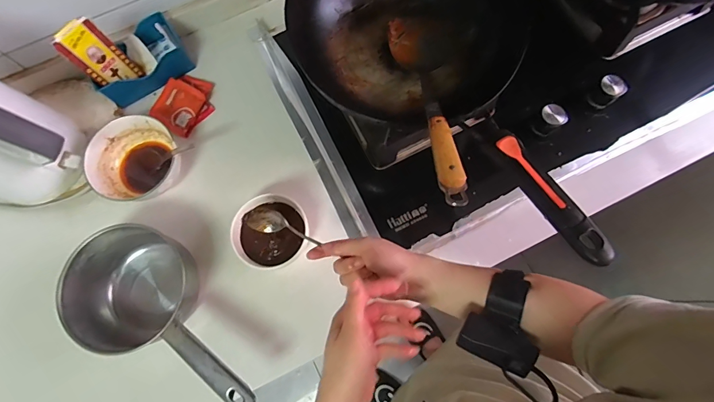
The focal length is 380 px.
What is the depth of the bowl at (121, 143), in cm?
54.6
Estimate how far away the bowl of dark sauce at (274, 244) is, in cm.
53.9
